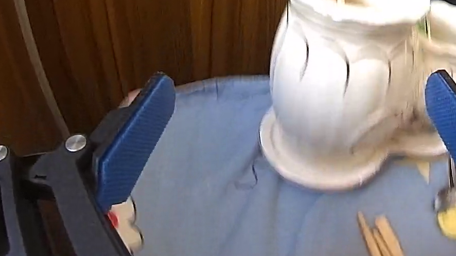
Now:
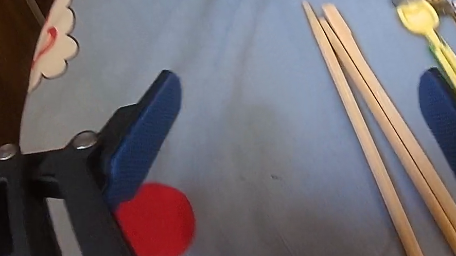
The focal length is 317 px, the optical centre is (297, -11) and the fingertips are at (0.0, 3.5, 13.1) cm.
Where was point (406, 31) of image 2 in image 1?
[444, 236]
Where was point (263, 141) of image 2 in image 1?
out of view
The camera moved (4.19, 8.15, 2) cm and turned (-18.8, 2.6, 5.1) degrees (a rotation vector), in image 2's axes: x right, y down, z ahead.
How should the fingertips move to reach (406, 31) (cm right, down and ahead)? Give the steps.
Match in image 1: (444, 236)
Lens distortion: too large to triangulate
Depth ≈ 19.4 cm
Right of the camera ≈ 7.0 cm
Down from the camera ≈ 2.7 cm
From the fingertips = (right, down, depth) - fingertips = (7.0, 2.7, 19.4) - (0.0, 3.5, 13.1) = (7.0, -0.8, 6.3) cm
Between the fingers? no
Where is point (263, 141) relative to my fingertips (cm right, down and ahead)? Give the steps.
Match in image 1: out of view, so can't triangulate
Depth ≈ 13.4 cm
Right of the camera ≈ -1.6 cm
Down from the camera ≈ 7.0 cm
From the fingertips = (right, down, depth) - fingertips = (-1.6, 7.0, 13.4) - (0.0, 3.5, 13.1) = (-1.6, 3.5, 0.3) cm
Between the fingers? no
